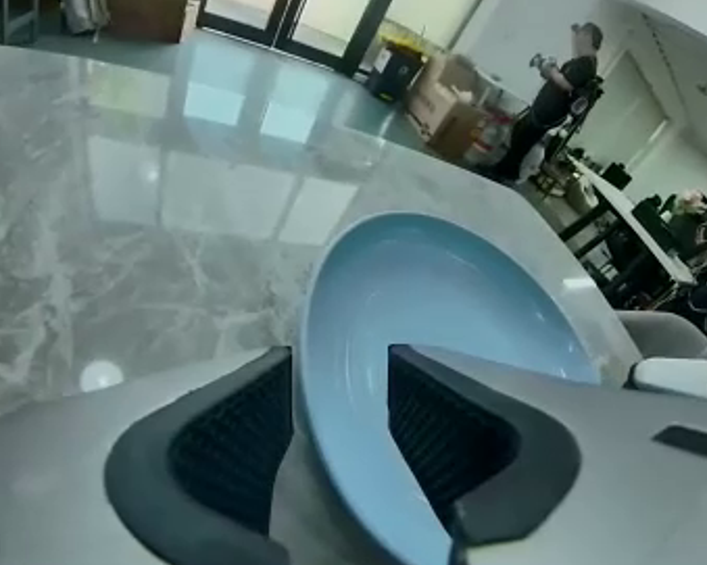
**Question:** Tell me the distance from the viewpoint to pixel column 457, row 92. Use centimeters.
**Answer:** 232.3 centimeters

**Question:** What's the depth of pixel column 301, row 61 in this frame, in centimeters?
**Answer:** 236.0 centimeters

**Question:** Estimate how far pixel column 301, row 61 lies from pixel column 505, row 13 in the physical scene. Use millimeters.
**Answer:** 2069 millimeters

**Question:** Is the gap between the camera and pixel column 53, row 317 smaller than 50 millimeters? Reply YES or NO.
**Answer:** NO

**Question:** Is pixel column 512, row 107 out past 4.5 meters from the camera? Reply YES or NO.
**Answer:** NO

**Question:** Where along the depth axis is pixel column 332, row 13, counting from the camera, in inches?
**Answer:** 82.1 inches

